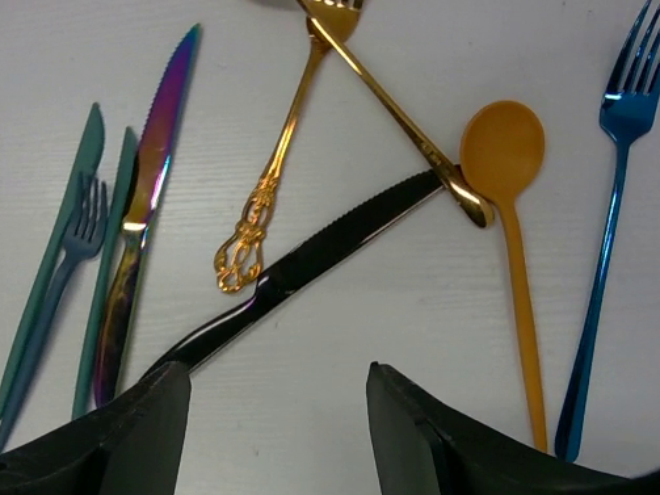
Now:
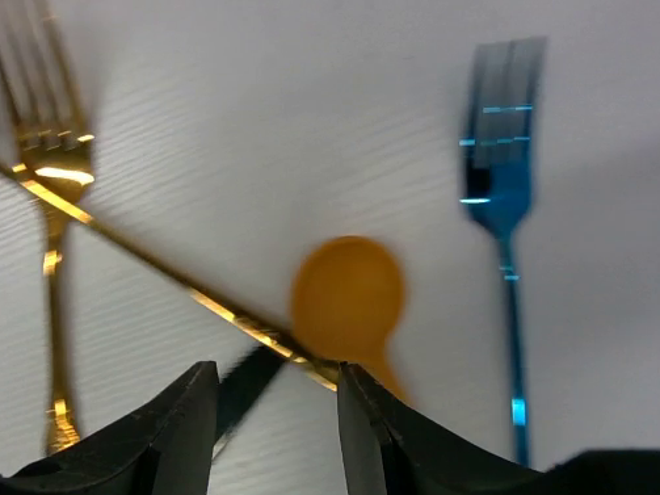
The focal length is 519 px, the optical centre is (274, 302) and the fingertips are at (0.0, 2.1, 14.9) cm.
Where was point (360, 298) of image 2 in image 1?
[516, 152]
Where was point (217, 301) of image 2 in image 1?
[408, 126]
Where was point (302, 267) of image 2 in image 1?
[476, 116]
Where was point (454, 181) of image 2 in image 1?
[598, 95]
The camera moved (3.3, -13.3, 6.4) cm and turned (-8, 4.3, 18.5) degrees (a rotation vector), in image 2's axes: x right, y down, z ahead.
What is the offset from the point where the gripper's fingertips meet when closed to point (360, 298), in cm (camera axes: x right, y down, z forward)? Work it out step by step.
In image 1: (516, 152)
Lens distortion: small
With the camera's turn undone = (516, 152) rotated by (8, -4.3, -18.5) degrees = (411, 10)
Shift in y = 10 - 298 = -288 px
Pixels from centre = 10 - 302 = -292 px
Depth = (focal length * move down - pixels from centre * move ahead) / shift = (519 * (-13.3) - (-292) * 6.4) / (-288) = (-6902.7 - (-1868.8)) / (-288) = -5033.9 / (-288) = 17.5 cm
Right of the camera = (x - centre x) * depth / focal length = (360 - 274) * 17.5 / 519 = 2.9 cm
Down from the camera = (y - centre y) * depth / focal length = (298 - 302) * 17.5 / 519 = -0.1 cm
From the fingertips = (right, down, depth) - fingertips = (2.9, -0.1, 17.5) - (0.0, 2.1, 14.9) = (2.9, -2.2, 2.6) cm
If I closed now, would that point be between the fingertips? no
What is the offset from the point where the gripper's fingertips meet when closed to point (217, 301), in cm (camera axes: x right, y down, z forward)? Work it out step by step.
In image 1: (408, 126)
Lens distortion: small
With the camera's turn undone = (408, 126) rotated by (8, -4.3, -18.5) degrees = (297, 15)
Shift in y = 15 - 301 = -286 px
Pixels from centre = 15 - 302 = -287 px
Depth = (focal length * move down - pixels from centre * move ahead) / shift = (519 * (-13.3) - (-287) * 6.4) / (-286) = (-6902.7 - (-1836.8)) / (-286) = -5065.9 / (-286) = 17.7 cm
Right of the camera = (x - centre x) * depth / focal length = (217 - 274) * 17.7 / 519 = -1.9 cm
Down from the camera = (y - centre y) * depth / focal length = (301 - 302) * 17.7 / 519 = 0.0 cm
From the fingertips = (right, down, depth) - fingertips = (-1.9, 0.0, 17.7) - (0.0, 2.1, 14.9) = (-1.9, -2.1, 2.8) cm
If I closed now, would that point be between the fingertips? no
